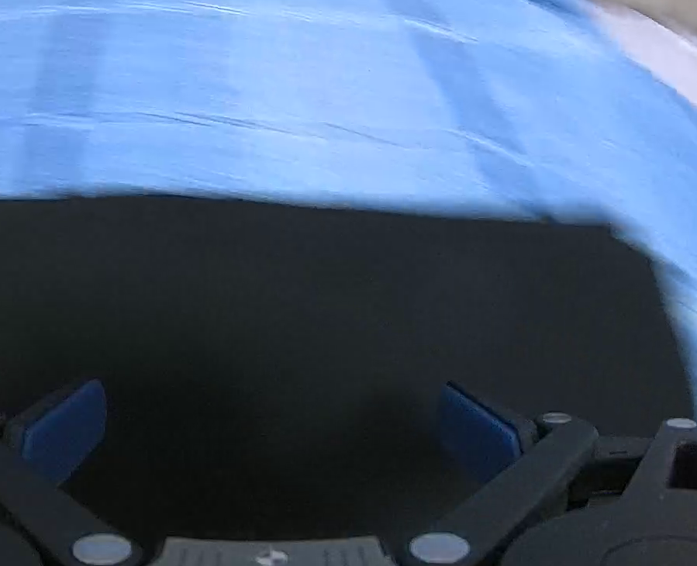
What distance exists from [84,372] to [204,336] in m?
0.045

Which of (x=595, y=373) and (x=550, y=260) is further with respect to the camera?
(x=550, y=260)

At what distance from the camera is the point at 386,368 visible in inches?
8.05

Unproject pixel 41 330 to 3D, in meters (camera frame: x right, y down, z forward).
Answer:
(-0.110, 0.019, 0.186)

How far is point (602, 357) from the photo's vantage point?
223 mm

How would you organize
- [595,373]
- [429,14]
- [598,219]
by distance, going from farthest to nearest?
[429,14]
[598,219]
[595,373]

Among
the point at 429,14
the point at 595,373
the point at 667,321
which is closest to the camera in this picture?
the point at 595,373

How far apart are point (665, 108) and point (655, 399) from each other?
0.254 metres

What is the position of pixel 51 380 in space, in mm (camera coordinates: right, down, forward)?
(-101, 36, 178)

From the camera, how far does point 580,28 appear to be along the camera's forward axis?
0.414m

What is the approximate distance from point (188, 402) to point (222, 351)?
2.2 centimetres

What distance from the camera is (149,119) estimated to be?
253mm

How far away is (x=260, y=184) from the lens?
0.241 meters

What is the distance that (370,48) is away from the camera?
0.319 metres

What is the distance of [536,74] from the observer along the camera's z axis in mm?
343

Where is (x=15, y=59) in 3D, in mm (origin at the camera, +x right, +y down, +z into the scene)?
(-187, -126, 269)

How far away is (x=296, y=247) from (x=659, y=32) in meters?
0.542

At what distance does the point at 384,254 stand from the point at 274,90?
11.2 centimetres

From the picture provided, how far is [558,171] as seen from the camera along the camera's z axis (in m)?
0.290

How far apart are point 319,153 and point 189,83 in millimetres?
80

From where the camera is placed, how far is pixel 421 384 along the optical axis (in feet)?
0.667

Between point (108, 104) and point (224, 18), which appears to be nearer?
point (108, 104)

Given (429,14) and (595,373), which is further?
(429,14)
